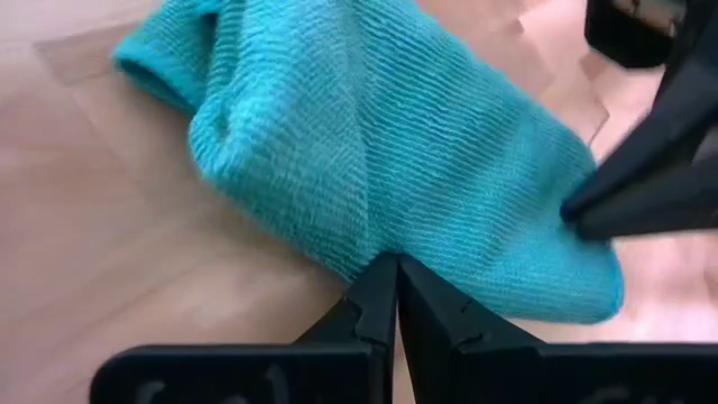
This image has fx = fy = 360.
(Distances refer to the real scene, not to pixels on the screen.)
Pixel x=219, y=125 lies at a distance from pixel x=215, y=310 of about 4.3 cm.
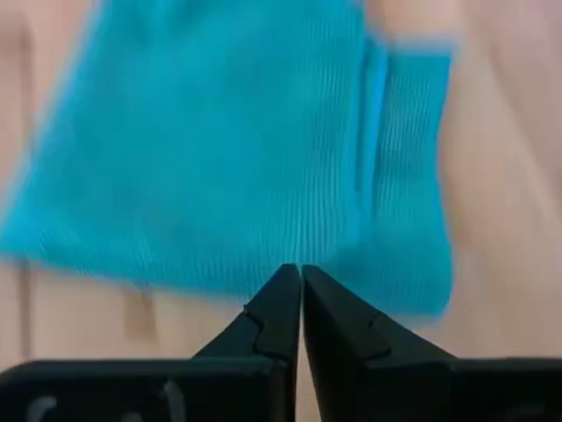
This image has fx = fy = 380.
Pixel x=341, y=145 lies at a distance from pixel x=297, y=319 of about 10.0 cm.
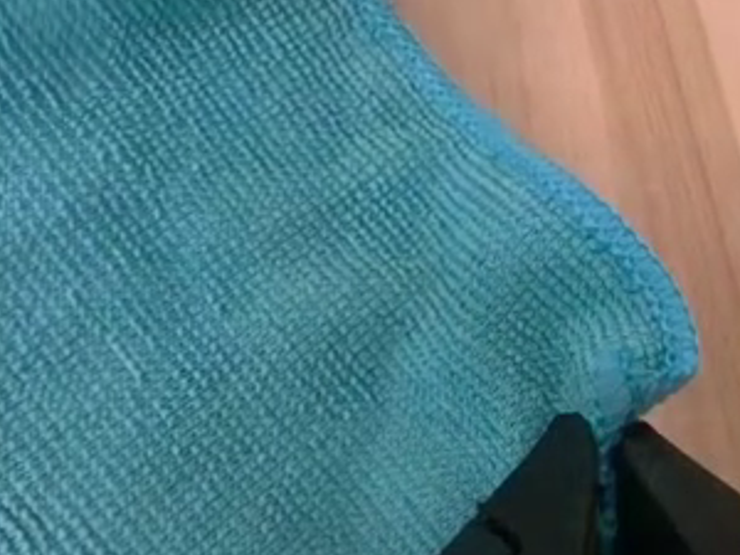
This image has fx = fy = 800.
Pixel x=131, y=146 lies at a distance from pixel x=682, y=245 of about 8.9 cm.
